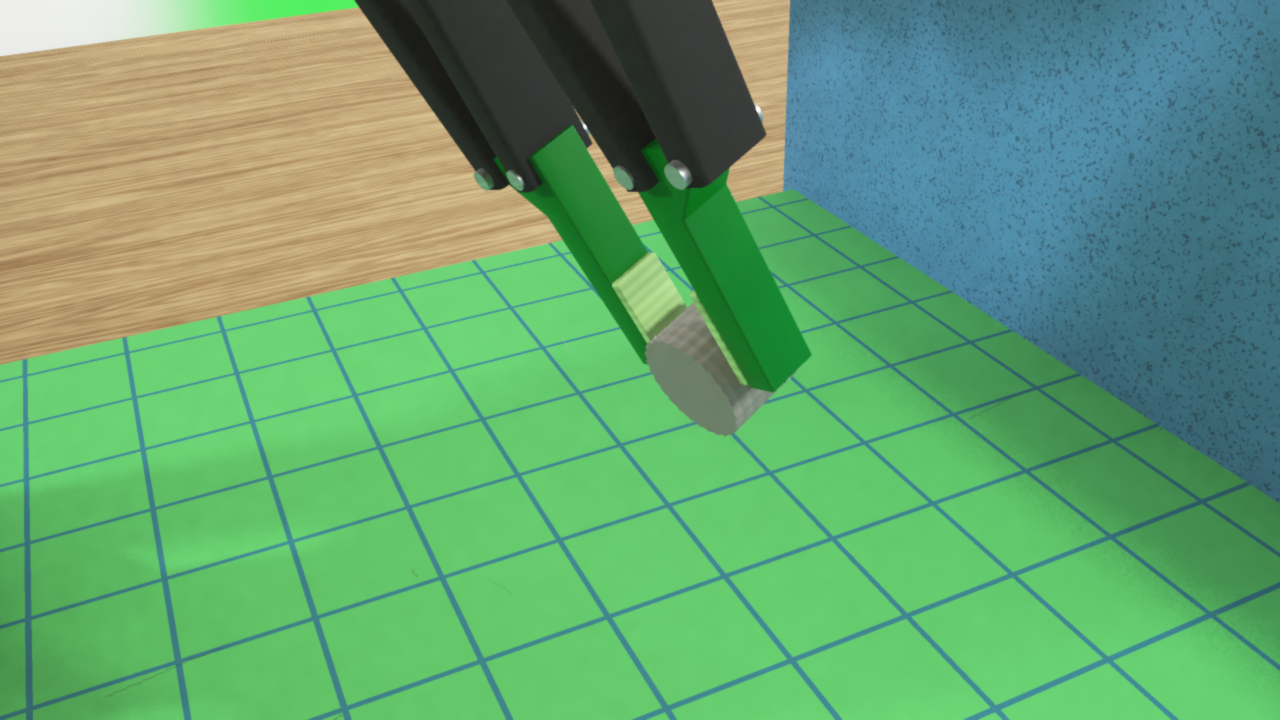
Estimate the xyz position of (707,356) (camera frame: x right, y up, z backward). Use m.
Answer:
(0.013, 0.001, -0.217)

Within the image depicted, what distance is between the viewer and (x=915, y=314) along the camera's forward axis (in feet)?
1.867

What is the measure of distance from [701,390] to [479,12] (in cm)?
8.1

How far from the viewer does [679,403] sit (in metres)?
0.236

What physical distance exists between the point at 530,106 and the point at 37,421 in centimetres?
38.9

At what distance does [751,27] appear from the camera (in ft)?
13.198

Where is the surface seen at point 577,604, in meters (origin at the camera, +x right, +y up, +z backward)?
(-0.022, -0.085, -0.400)

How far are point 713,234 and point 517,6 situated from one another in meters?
0.049

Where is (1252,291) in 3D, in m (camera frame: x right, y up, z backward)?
(0.225, 0.025, -0.424)

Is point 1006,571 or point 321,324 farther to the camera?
point 321,324

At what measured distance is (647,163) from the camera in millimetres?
188

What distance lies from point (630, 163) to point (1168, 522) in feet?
1.068

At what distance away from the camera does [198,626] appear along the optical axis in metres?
0.397

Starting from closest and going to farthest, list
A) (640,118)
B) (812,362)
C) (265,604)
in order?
(640,118) → (265,604) → (812,362)

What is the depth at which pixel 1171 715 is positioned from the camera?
0.351 meters

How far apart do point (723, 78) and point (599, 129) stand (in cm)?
2.3

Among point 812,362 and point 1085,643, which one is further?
point 812,362

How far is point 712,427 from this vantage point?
9.11 inches

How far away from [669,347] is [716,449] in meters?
0.260

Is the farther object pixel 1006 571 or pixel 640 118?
pixel 1006 571

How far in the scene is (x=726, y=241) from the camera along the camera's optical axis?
0.198m

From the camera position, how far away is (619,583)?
1.341ft

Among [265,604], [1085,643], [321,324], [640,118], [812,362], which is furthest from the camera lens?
[321,324]
